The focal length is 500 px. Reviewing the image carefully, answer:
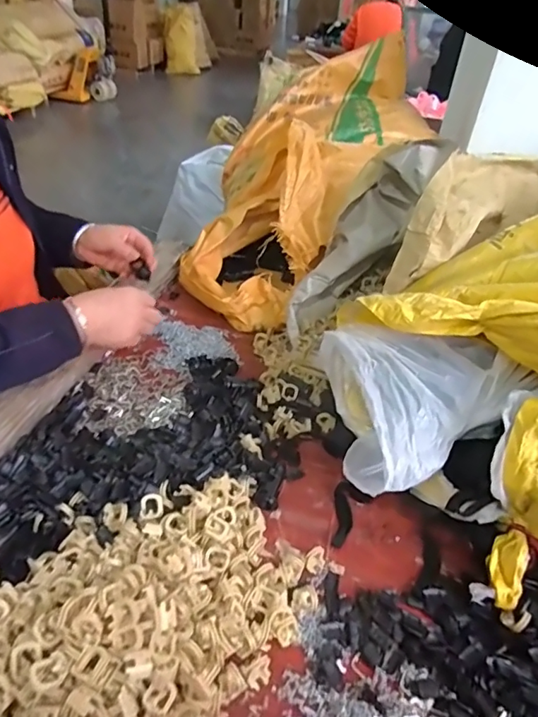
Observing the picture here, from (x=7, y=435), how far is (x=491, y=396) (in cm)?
54.2

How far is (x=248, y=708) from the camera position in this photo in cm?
41.3

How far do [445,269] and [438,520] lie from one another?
0.301 meters

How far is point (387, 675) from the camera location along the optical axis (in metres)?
0.442

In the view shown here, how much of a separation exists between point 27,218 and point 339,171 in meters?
0.506

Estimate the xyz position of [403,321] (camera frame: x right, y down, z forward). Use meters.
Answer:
(0.140, -0.039, 0.525)

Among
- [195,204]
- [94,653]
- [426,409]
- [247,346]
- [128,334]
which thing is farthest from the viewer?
[195,204]

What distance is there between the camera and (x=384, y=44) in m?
1.102

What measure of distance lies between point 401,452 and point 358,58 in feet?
3.243

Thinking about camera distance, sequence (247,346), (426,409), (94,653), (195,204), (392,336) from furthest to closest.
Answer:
(195,204) → (247,346) → (392,336) → (426,409) → (94,653)

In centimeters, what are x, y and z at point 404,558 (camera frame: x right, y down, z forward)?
(14.5, 21.5, 53.9)

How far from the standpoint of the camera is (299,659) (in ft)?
1.462

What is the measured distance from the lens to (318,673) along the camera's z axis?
43.6 centimetres

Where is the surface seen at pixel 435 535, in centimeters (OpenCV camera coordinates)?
(18.6, 19.8, 56.1)

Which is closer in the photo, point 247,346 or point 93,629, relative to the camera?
point 93,629

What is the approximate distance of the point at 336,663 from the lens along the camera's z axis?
440 mm

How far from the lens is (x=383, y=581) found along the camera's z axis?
513 mm

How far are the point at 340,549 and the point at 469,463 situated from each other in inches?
6.53

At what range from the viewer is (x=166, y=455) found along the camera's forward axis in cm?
55.9

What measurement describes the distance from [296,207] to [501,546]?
1.873 ft

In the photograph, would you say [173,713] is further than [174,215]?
No

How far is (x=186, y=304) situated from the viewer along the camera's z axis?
0.884m

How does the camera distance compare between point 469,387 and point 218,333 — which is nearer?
point 469,387
